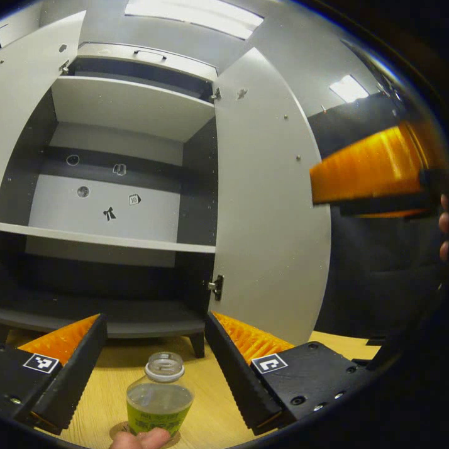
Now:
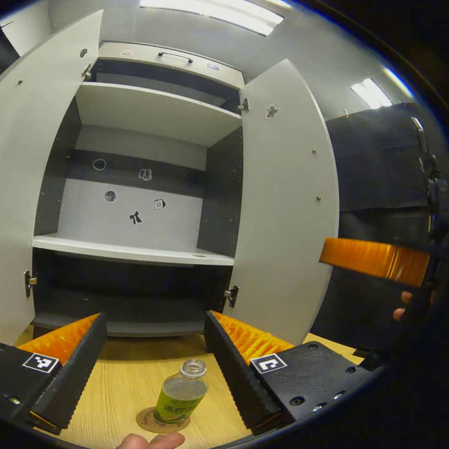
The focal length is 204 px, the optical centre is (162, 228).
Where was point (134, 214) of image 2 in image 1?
[108, 210]
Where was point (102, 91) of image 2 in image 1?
[78, 84]
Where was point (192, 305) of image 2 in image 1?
[173, 306]
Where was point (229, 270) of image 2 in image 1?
[210, 259]
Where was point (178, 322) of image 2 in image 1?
[156, 323]
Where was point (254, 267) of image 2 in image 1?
[239, 253]
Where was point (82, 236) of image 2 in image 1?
[53, 228]
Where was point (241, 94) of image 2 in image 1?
[213, 86]
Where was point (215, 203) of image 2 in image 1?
[192, 197]
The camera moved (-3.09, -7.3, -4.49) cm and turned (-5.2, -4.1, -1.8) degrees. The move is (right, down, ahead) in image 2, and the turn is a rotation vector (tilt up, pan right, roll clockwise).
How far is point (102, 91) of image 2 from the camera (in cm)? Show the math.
Match in image 1: (78, 84)
Lens distortion: too large to triangulate
Depth ≈ 39.1 cm
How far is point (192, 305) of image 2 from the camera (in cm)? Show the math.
Match in image 1: (173, 306)
Lens distortion: too large to triangulate
Depth ≈ 60.2 cm
